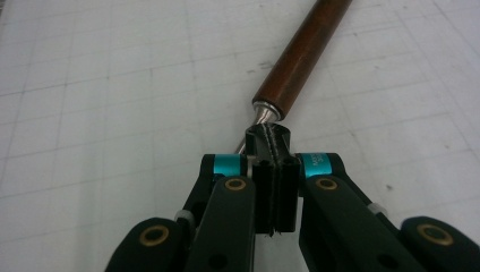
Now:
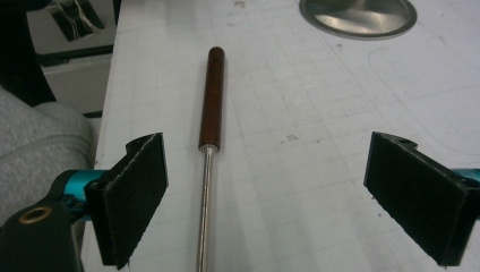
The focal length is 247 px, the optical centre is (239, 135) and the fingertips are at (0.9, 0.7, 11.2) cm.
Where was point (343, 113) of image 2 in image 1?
[351, 31]
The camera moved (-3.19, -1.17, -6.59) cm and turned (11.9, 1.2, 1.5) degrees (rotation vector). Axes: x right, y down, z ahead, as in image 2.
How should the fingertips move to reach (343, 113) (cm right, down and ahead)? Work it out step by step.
Match in image 1: (351, 31)
Lens distortion: small
With the camera's turn undone = (351, 31) rotated by (-11.9, -1.2, -1.5) degrees = (336, 85)
Disparity in y = 85 − 113 = -28 px
Pixels from centre = 85 − 135 = -50 px
Depth = (focal length × move down − pixels from centre × move ahead) ÷ disparity = (247 × (-1.17) − (-50) × (-6.59)) ÷ (-28) = (-288.99 − 329.5) ÷ (-28) = -618.49 ÷ (-28) = 22.1 cm
Right of the camera = (x − centre x) × depth ÷ focal length = (343 − 239) × 22.1 ÷ 247 = 9.3 cm
Down from the camera = (y − centre y) × depth ÷ focal length = (113 − 135) × 22.1 ÷ 247 = -2.0 cm
Offset = (right, down, depth) − fingertips = (9.3, -2.0, 22.1) − (0.9, 0.7, 11.2) = (8.4, -2.7, 10.9) cm
If I closed now, would that point be between the fingertips? no
